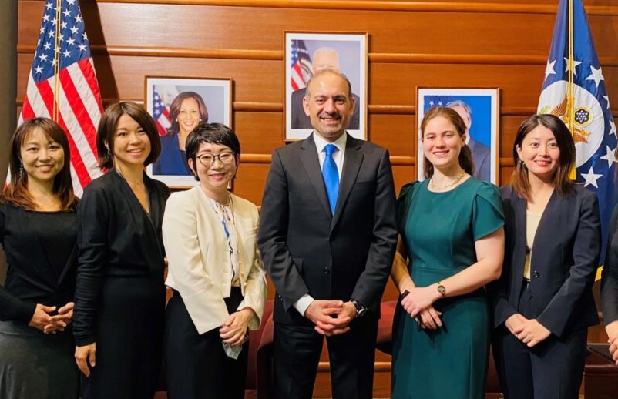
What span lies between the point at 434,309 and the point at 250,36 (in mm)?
2511

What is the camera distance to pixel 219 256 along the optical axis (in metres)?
2.30

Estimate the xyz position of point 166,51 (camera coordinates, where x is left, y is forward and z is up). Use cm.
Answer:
(90, 418, 93)

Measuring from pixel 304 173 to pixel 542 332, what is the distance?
1.00m

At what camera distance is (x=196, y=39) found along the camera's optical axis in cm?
421

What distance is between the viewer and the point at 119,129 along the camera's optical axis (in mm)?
2413

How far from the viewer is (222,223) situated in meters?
2.35

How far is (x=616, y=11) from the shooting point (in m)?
4.29

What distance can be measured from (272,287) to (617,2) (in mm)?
2974

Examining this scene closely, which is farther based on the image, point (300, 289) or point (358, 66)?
point (358, 66)

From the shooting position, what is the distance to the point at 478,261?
90.8 inches

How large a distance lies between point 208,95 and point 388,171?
2.12 metres

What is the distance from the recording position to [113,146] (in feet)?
7.95

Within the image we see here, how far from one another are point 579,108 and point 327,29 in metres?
1.65

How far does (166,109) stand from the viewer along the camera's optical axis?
4.17m

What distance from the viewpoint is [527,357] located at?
7.40ft

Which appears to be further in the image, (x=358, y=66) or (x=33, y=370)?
(x=358, y=66)

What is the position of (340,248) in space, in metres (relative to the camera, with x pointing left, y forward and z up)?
(-0.11, 2.29, -0.17)

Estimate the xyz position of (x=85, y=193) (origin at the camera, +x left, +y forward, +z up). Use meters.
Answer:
(0.78, 2.33, 0.02)

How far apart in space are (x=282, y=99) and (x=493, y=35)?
1.45 meters

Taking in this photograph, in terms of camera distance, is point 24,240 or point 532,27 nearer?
point 24,240
